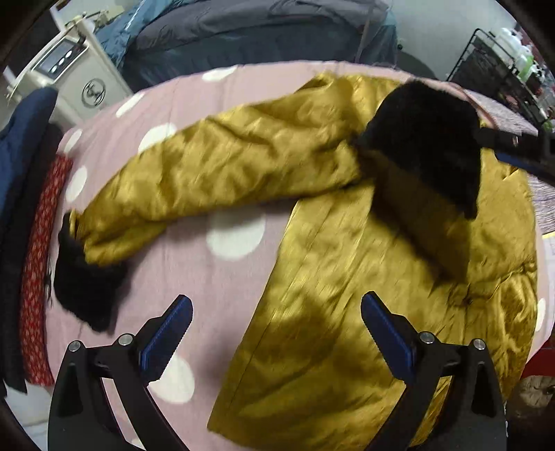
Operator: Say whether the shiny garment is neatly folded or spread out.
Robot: It is spread out, with one sleeve stretched out to the left and the other bent over the body.
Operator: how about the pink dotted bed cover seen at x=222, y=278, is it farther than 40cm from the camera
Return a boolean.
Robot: False
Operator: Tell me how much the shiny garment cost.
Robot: The photo doesn't show what the garment cost, so I can't tell.
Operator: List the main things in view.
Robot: A shiny gold garment with black cuffs, a pink cloth with white dots, dark fabrics around the edges, a pale device at the upper left, and black and blue gripper fingers.
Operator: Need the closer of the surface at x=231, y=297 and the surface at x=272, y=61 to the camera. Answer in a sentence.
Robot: Of the surface at x=231, y=297 and the surface at x=272, y=61, nearest the camera position is the surface at x=231, y=297.
